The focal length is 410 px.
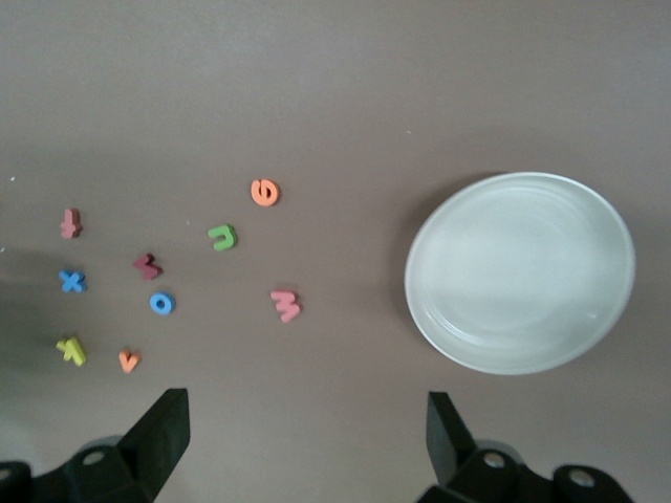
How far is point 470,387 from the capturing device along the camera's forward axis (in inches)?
17.30

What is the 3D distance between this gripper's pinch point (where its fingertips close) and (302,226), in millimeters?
259

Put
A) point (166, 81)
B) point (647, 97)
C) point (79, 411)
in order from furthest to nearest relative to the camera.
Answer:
1. point (79, 411)
2. point (166, 81)
3. point (647, 97)

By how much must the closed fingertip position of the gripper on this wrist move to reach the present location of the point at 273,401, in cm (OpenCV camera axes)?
(-6.7, 11.8, 32.0)

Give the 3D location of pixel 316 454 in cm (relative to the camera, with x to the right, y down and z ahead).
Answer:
(-2.7, 25.0, 50.1)

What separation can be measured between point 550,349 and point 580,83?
0.803ft

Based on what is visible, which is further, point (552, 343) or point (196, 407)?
point (196, 407)

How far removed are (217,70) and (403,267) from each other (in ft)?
0.838

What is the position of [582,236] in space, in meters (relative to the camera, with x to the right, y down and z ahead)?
(0.222, -0.015, 0.365)

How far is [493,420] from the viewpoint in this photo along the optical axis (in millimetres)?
449

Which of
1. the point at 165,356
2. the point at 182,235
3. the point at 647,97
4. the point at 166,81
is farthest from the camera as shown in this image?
the point at 165,356

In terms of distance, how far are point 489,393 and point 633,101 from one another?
0.309 metres

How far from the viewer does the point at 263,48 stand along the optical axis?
358 mm

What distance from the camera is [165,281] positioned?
44.9 centimetres

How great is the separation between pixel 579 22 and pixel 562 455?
435 mm

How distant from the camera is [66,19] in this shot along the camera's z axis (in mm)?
374

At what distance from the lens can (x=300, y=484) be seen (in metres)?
0.521

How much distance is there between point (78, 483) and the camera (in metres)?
0.096

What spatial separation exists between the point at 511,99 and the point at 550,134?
47 mm

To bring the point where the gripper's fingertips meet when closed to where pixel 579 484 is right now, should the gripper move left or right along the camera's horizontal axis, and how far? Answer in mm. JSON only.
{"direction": "right", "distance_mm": 67}

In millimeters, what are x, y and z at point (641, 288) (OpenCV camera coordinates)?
(287, 34, 380)

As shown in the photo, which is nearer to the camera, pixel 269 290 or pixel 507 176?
pixel 507 176

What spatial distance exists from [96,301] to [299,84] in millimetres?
340

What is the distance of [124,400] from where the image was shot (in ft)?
1.689

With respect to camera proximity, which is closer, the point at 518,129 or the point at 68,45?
the point at 518,129

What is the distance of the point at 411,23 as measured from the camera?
1.104 ft

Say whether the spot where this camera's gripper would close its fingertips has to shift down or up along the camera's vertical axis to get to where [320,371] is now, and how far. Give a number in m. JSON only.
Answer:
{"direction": "down", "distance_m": 0.075}
